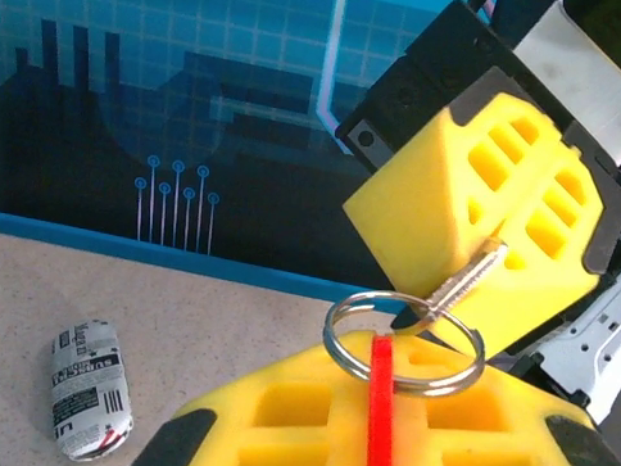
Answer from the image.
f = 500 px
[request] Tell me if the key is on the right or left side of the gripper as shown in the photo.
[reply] right
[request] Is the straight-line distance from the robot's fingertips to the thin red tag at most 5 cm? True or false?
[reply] True
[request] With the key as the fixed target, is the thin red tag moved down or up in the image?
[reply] up
